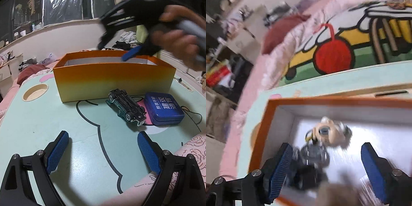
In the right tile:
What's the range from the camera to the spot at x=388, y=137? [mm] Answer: 149 mm
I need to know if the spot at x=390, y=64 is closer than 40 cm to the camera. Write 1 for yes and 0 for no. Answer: 1
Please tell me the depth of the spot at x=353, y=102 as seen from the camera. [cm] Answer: 13.5 cm
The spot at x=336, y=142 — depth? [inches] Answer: 6.6 in
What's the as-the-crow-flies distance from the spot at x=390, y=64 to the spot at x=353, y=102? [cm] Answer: 11.5 cm
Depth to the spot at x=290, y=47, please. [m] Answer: 0.677 m
